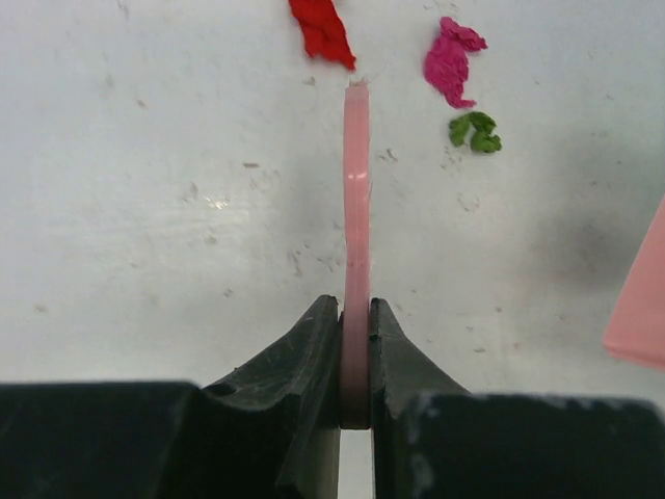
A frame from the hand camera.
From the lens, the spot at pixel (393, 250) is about 0.417 m away.
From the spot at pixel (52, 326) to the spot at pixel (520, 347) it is 0.416 m.
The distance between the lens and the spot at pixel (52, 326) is 0.360 m.
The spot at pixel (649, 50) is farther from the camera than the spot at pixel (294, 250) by 0.087 m.
